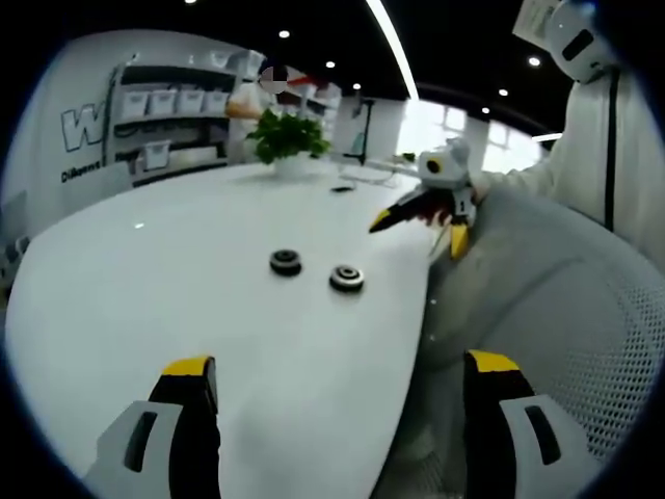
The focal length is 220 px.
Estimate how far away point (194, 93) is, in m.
1.393
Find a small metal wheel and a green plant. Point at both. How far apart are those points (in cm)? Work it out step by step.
Small metal wheel: pixel (285, 260), depth ≈ 28.2 cm
Green plant: pixel (285, 135), depth ≈ 76.3 cm
Difference in the image plane ≈ 49.6 cm
Depth difference = 76.3 - 28.2 = 48.1 cm
Distance = √(difference in the image plane² + depth difference²) = √(49.6² + 48.1²) = 69.1 cm
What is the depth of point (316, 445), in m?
0.109
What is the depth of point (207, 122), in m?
2.091
